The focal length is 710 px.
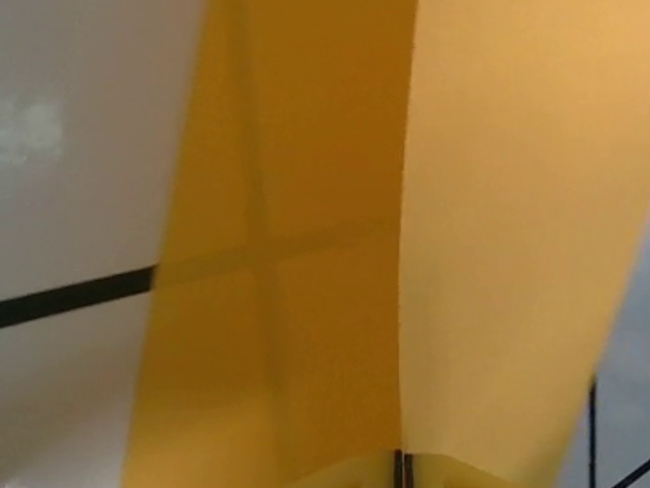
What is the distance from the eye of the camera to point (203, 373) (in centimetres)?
12.2

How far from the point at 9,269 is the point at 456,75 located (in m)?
0.09

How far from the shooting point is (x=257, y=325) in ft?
0.41

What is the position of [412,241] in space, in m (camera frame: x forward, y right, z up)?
(0.145, 0.018, 0.001)

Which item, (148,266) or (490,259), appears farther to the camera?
(490,259)

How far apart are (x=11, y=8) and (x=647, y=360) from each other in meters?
0.19

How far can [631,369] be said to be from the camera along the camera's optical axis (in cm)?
20.5

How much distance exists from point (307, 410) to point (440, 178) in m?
0.05

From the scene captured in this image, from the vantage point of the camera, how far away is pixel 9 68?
98 mm

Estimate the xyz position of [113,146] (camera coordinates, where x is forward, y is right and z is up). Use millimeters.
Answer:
(108, -31, 14)

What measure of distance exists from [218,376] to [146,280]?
2.2cm

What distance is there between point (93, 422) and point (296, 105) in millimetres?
61

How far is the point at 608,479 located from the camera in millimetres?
206

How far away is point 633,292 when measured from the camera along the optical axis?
19.9 cm

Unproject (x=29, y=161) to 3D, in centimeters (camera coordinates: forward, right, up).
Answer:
(10.2, -4.1, 1.2)

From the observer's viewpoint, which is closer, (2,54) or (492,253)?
(2,54)

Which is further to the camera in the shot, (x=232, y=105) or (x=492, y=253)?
(x=492, y=253)

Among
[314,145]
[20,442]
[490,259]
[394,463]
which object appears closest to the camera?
[394,463]

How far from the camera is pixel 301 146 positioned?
127 mm

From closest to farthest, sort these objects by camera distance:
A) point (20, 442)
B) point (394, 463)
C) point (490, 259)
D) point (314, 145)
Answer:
point (394, 463) → point (20, 442) → point (314, 145) → point (490, 259)

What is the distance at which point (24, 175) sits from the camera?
0.333 feet

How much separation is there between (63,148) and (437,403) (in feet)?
0.31

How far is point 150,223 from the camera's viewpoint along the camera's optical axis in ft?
0.37
